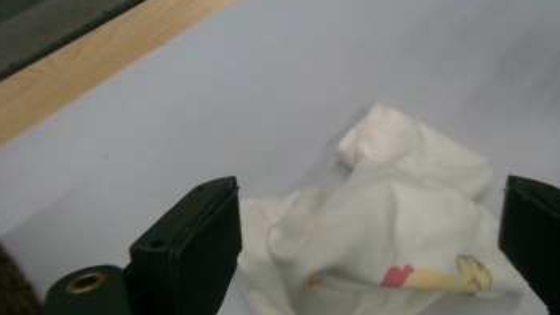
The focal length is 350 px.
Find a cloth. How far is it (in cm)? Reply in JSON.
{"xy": [378, 224], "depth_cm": 18.9}
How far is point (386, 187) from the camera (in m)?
0.199
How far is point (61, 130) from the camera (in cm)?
30.4
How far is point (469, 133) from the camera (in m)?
0.321
